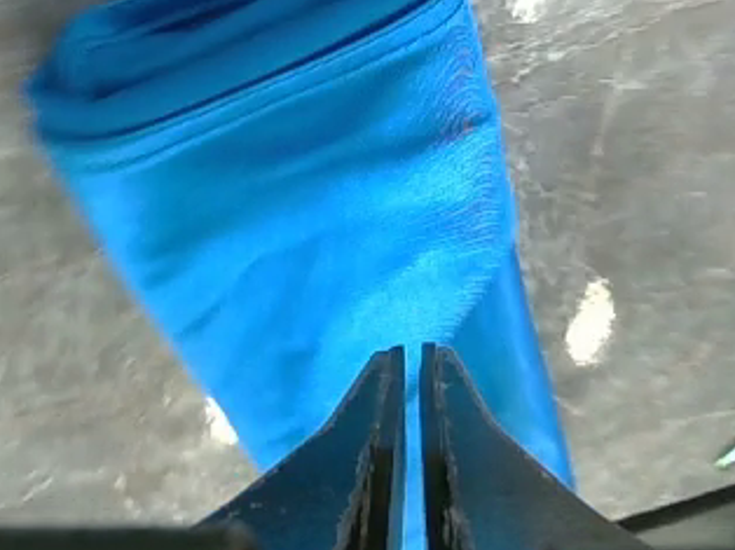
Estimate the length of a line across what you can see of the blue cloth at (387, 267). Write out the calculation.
Real span ≈ 8.0 cm
Edge pixels: (165, 329), (514, 232)
Span in the image = √((514 − 165)² + (329 − 232)²) = 362 px
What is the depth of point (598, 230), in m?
0.272
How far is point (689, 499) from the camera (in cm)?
45.6
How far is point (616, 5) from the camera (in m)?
0.215
